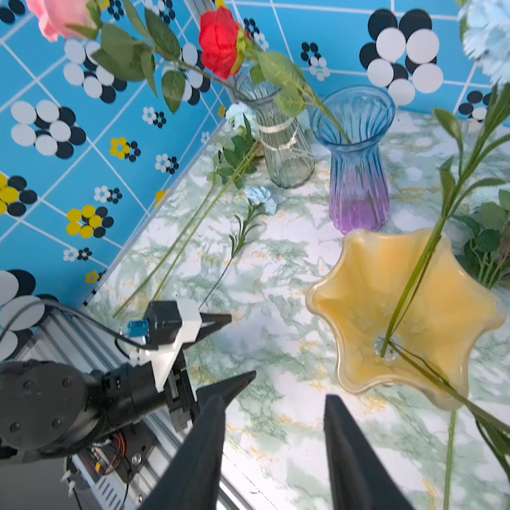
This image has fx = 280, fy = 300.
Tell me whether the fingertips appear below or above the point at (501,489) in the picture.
above
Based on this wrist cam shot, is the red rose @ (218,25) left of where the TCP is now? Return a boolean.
true
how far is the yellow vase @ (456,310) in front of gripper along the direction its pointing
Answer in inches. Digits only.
5.5
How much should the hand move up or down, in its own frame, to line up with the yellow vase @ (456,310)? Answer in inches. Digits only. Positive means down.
2.7
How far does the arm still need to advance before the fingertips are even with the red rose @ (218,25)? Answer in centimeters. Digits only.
38.5
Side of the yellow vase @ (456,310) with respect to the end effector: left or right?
right
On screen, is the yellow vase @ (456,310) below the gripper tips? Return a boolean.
false
